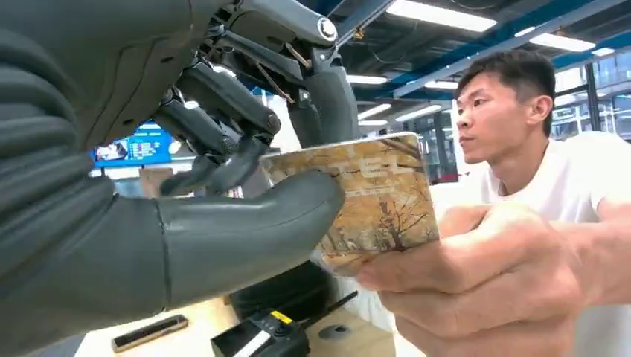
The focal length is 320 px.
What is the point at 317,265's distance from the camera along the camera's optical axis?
2.542ft

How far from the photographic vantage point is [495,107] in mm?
589

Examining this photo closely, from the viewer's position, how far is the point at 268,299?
682 millimetres

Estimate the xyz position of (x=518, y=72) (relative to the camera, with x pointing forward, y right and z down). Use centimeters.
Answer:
(57.7, 36.9, -19.5)

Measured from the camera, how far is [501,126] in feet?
1.943

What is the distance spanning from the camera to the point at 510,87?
583 mm

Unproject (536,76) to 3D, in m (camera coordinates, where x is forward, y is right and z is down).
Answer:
(0.574, 0.400, -0.186)

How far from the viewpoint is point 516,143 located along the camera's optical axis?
598 millimetres

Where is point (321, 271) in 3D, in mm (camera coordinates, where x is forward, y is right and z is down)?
(765, 17, 217)

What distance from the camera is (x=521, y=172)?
2.031 ft

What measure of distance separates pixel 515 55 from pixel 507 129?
0.447ft

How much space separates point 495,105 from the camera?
1.932 ft

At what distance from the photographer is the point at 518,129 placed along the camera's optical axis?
1.932 feet
